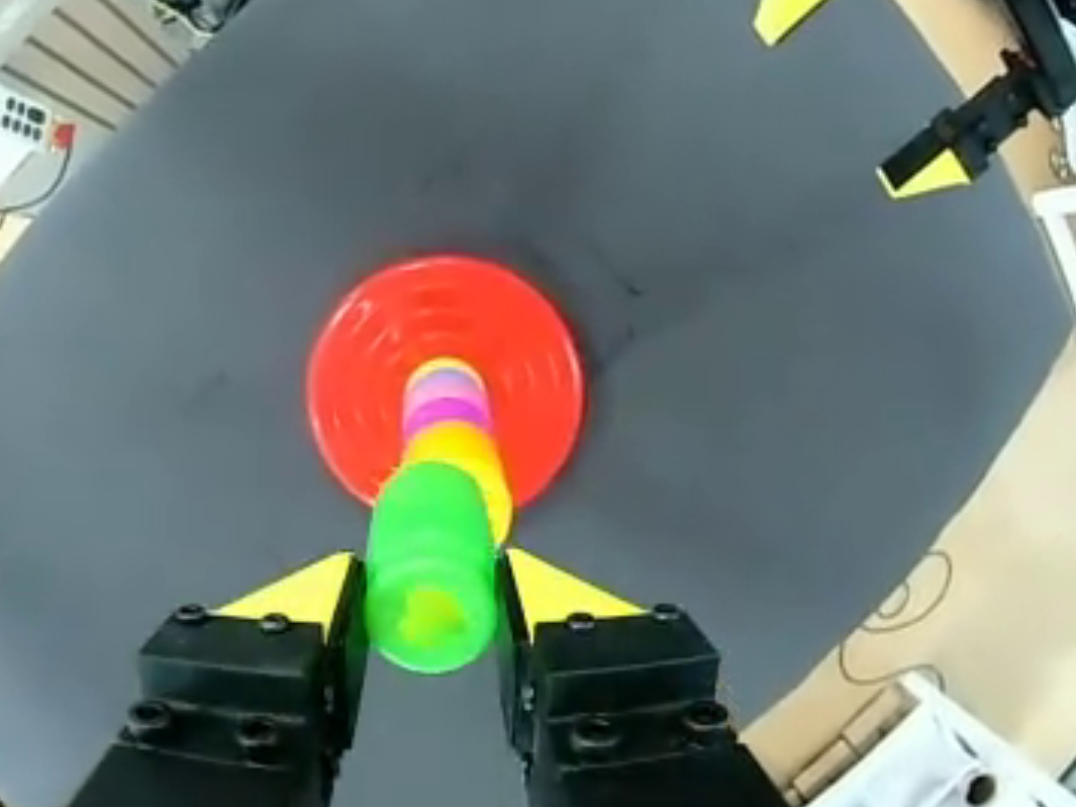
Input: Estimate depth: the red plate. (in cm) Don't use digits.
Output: Thirty-eight centimetres
